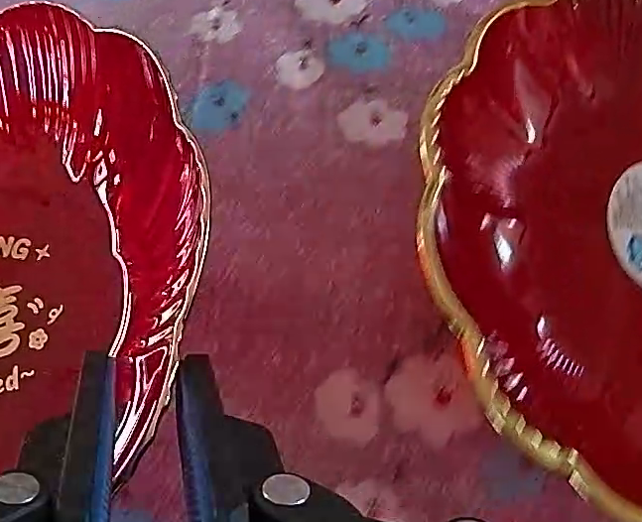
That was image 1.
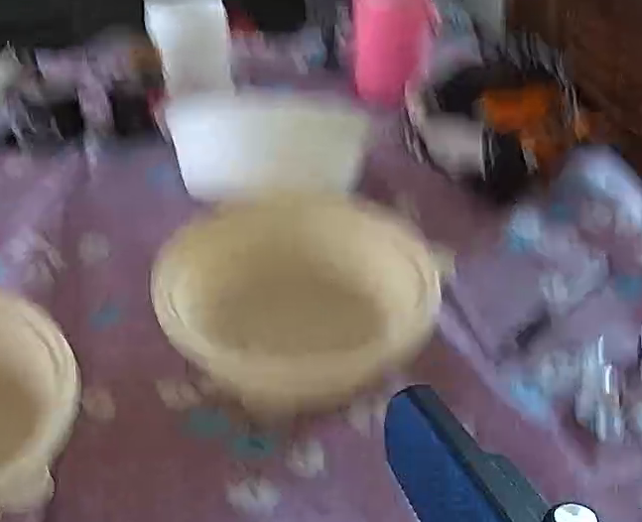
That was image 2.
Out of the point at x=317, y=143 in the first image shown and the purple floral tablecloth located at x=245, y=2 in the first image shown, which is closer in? the point at x=317, y=143 in the first image shown
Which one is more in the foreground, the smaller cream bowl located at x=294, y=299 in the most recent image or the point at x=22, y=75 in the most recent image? the smaller cream bowl located at x=294, y=299 in the most recent image
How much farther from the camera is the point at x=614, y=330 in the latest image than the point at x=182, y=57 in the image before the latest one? 129 mm
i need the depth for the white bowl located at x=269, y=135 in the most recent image 359 mm
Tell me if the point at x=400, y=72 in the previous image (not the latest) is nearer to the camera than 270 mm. yes
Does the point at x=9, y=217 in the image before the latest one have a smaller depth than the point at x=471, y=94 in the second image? yes
